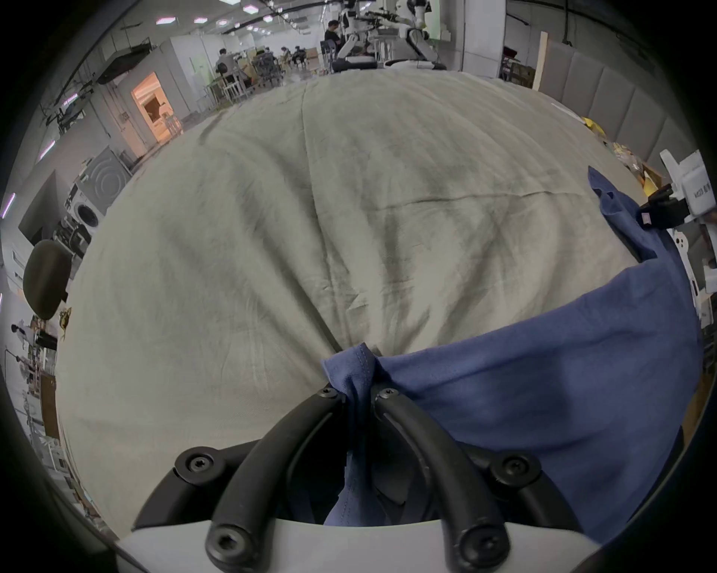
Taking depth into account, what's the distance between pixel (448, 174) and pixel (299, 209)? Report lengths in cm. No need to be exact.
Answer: 12 cm
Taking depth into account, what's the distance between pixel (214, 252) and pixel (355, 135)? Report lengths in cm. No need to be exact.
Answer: 18 cm
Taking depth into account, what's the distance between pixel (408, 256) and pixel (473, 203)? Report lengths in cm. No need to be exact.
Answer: 7 cm
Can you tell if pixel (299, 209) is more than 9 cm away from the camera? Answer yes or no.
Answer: Yes
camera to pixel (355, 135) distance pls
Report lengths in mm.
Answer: 186 mm
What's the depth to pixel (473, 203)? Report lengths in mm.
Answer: 129 mm
